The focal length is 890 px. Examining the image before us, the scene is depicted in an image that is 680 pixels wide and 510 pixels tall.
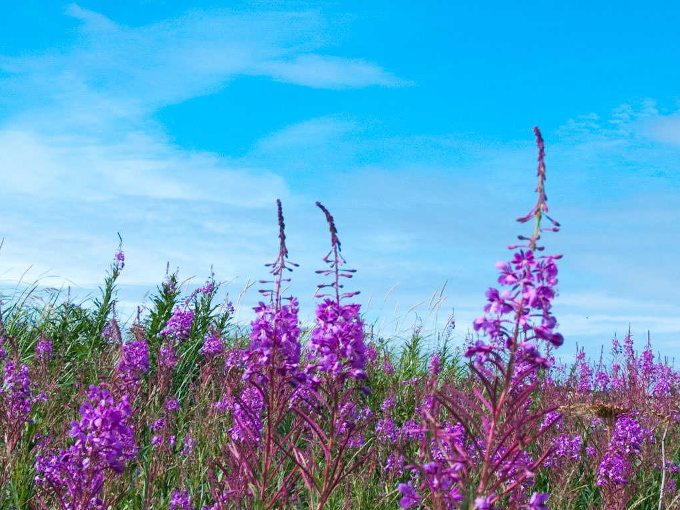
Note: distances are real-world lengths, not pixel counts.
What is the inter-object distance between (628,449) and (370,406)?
2397 millimetres

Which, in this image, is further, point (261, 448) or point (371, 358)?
point (371, 358)

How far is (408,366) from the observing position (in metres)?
8.54

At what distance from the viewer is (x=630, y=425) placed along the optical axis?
14.1 feet

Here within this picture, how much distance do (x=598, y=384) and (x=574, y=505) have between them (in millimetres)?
3721

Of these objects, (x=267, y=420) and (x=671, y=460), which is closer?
(x=267, y=420)

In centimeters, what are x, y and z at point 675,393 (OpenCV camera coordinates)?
(255, 106, 653)

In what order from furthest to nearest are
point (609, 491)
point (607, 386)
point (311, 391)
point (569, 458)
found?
point (607, 386) > point (569, 458) > point (609, 491) > point (311, 391)

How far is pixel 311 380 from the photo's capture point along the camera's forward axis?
2149 mm

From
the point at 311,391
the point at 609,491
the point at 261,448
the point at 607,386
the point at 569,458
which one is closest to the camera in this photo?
the point at 311,391

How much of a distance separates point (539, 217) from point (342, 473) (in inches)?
42.5

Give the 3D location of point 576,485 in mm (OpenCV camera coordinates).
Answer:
(1315, 1290, 4865)

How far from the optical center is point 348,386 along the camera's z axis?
17.4 ft

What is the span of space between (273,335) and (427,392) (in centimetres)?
323

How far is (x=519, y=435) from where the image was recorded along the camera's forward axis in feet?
5.05

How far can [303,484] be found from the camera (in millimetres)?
3318

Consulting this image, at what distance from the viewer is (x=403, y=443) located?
4723 mm

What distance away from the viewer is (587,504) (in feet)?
15.6

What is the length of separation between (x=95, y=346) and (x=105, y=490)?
16.1 feet

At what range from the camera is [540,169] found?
156 centimetres

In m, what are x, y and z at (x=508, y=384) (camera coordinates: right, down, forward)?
(0.27, 0.21, 1.43)

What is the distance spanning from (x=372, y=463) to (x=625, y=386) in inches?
154

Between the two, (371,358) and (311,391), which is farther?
(371,358)
